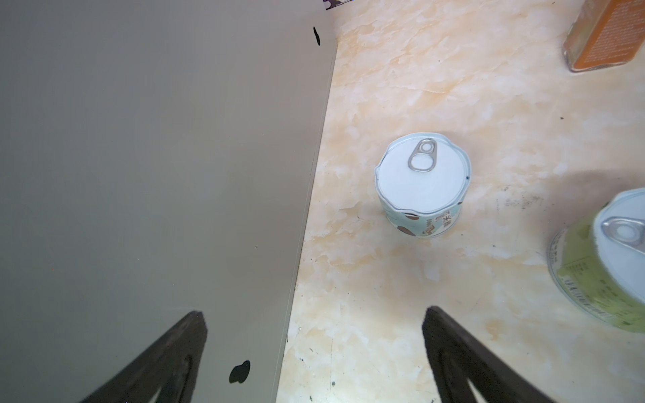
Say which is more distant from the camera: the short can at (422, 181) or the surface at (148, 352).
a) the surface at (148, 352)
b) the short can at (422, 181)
b) the short can at (422, 181)
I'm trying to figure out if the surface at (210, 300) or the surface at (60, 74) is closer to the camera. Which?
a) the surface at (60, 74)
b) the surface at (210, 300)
a) the surface at (60, 74)
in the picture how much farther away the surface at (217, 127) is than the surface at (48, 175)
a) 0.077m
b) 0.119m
a) 0.077m
